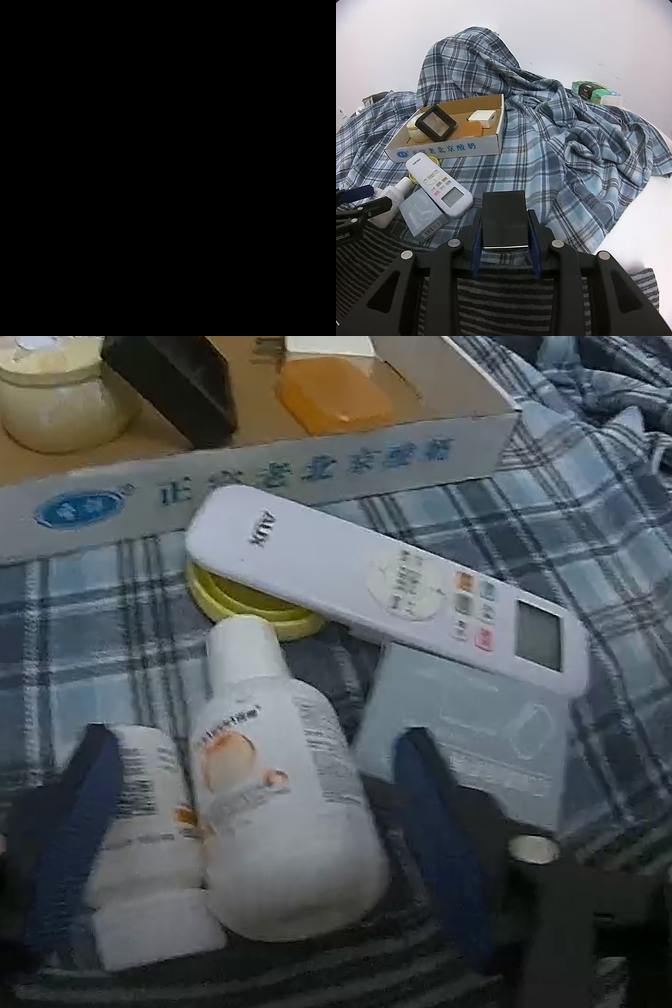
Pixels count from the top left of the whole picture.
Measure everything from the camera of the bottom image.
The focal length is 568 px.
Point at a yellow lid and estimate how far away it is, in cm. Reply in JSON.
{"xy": [249, 606], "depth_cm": 18.1}
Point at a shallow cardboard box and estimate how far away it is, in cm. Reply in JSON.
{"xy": [136, 504], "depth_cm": 19.7}
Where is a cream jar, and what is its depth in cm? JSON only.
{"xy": [61, 380], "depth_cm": 21.4}
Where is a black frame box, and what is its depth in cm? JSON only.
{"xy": [171, 362], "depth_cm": 21.2}
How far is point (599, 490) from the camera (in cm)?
24.9
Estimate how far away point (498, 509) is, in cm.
24.2
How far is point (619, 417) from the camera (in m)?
0.260
